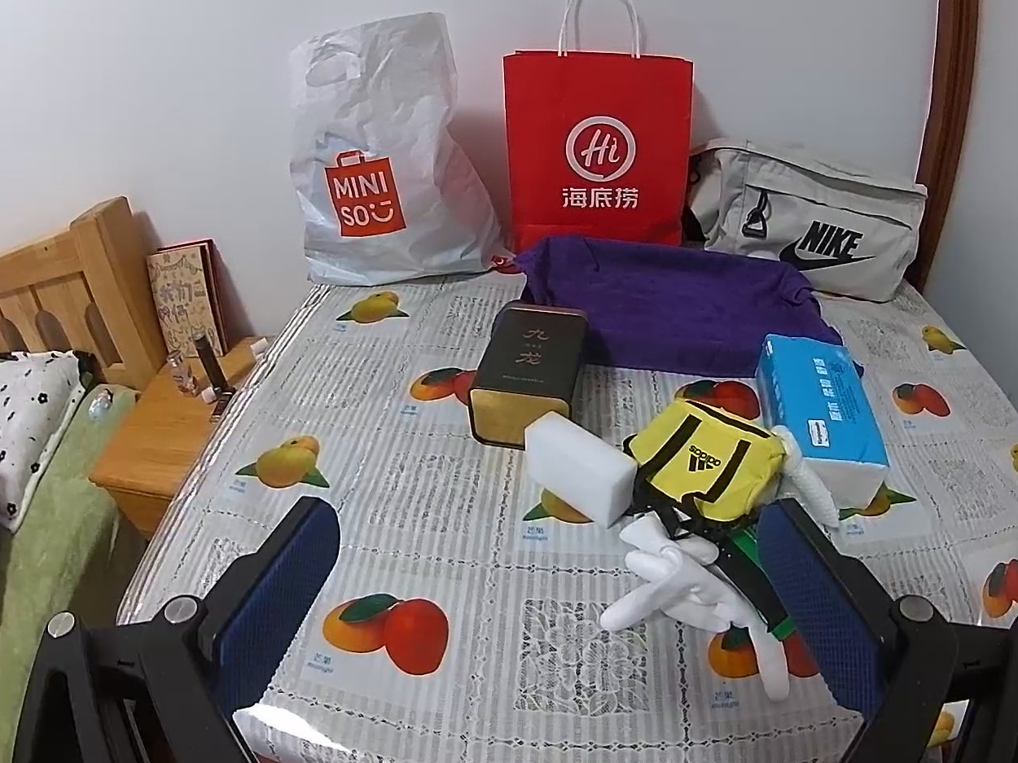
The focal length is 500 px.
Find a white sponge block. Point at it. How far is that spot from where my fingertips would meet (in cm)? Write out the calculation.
Where the fingertips would meet: at (549, 489), depth ≈ 13.1 cm
White sponge block: at (568, 460), depth ≈ 34.1 cm
Ahead = object depth - fingertip depth = 34.1 - 13.1 = 21.0 cm
Right of the fingertips ≈ 1.3 cm
Down from the fingertips ≈ 3.5 cm
Straight-line distance = √(ahead² + right² + down²) = √(21.0² + 1.3² + 3.5²) = 21.3 cm
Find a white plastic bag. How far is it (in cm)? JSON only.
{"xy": [392, 199], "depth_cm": 52.1}
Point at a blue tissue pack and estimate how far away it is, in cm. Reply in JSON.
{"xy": [809, 386], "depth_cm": 37.7}
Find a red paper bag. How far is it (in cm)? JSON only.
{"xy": [596, 125], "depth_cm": 55.7}
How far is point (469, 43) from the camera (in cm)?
59.1
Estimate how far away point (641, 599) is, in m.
0.26
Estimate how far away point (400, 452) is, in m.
0.40
